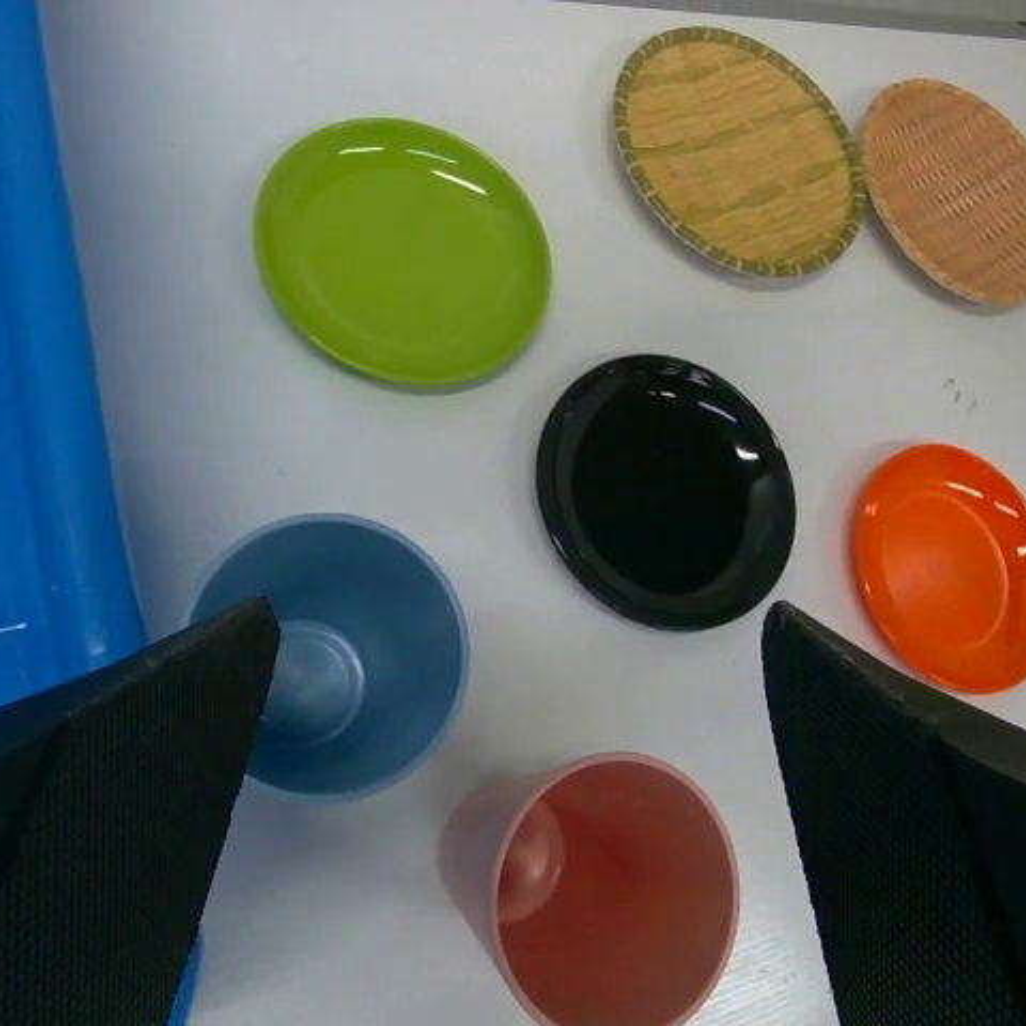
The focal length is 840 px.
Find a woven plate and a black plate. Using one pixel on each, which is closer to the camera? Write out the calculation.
Woven plate: at (740, 150), depth ~ 53.4 cm
Black plate: at (663, 471), depth ~ 45.0 cm
Comparison: 45.0 < 53.4
Closer to the camera: black plate
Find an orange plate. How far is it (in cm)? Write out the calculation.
Position in the image: (954, 550)
Opposite edges: (915, 448), (996, 689)
Size in the image = sqrt((996 - 915)**2 + (689 - 448)**2) = 254 px
Physical size ~ 14.9 cm
Depth = focal length * physical size / size in the image = 840 * 14.9 / 254 = 49.3 cm
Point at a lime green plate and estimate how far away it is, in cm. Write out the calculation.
Position in the image: (402, 244)
Opposite edges: (265, 182), (540, 320)
Size in the image = sqrt((540 - 265)**2 + (320 - 182)**2) = 308 px
Physical size ~ 15.0 cm
Depth = focal length * physical size / size in the image = 840 * 15.0 / 308 = 40.9 cm
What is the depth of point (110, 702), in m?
0.094
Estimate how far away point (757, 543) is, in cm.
45.2
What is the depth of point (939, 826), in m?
0.079
